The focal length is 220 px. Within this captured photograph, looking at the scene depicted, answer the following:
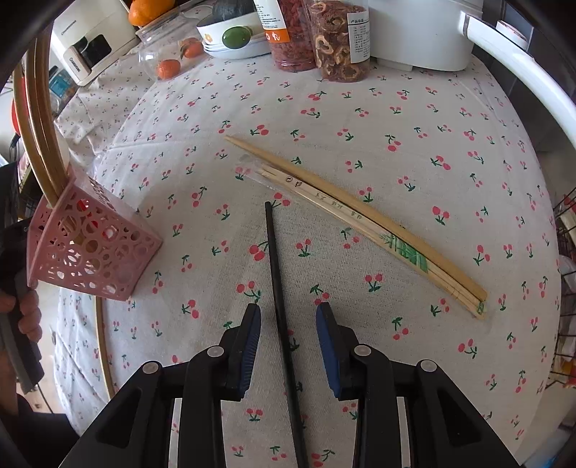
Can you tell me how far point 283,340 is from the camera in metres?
0.125

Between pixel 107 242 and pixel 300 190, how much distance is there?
14.0 cm

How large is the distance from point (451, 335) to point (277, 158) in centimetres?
17.3

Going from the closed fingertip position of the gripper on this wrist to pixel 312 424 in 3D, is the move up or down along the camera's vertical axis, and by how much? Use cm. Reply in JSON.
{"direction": "down", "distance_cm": 6.9}

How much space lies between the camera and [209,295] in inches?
5.59

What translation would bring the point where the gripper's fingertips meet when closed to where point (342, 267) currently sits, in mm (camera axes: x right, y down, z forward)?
(30, -28, 1)

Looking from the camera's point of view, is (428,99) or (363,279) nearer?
(363,279)

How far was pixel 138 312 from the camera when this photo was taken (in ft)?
0.497

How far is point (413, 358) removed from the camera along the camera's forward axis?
10.7cm

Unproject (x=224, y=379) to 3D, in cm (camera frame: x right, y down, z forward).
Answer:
(-2.3, 4.4, 6.7)

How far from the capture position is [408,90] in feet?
0.504

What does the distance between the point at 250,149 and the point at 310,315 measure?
134 mm

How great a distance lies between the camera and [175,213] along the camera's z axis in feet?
0.548

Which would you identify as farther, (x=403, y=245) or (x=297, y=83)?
(x=297, y=83)

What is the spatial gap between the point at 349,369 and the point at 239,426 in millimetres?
101

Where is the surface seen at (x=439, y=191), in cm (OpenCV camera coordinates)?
(10.7, -4.4, 12.8)

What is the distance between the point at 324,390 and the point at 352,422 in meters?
0.030

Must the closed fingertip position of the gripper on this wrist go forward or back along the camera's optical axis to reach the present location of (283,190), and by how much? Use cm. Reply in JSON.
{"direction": "forward", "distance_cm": 2.1}

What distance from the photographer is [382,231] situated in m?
0.126

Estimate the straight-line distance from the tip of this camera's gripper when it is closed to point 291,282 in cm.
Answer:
2.0

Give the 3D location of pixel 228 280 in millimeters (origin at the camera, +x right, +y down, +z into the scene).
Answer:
(-40, 18, 142)

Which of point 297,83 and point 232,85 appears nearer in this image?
point 297,83

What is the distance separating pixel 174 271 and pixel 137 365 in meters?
0.094

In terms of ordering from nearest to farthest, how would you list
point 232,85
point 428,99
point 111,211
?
point 111,211, point 428,99, point 232,85

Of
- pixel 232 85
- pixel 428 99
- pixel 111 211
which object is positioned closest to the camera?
pixel 111 211

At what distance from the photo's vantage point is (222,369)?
2.81 inches

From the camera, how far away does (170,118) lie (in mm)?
206
